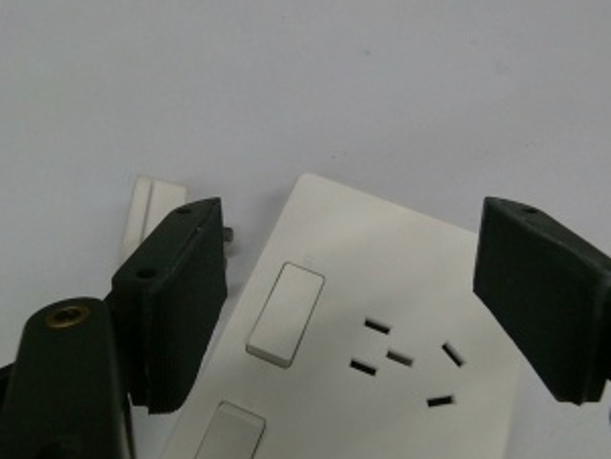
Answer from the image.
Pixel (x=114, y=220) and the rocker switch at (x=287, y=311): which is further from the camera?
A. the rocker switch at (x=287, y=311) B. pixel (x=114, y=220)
B.
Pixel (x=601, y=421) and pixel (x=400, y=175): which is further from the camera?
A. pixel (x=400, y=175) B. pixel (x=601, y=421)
A.
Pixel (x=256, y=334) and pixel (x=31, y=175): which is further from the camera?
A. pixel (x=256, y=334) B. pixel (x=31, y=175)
B.
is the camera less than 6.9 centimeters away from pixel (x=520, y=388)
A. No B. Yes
A.
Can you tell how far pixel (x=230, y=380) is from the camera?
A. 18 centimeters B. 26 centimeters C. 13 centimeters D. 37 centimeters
C.
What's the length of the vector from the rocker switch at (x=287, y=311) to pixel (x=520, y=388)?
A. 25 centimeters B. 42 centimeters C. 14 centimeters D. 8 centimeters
D.
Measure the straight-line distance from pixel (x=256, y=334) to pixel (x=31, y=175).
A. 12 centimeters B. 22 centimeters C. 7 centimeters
A.
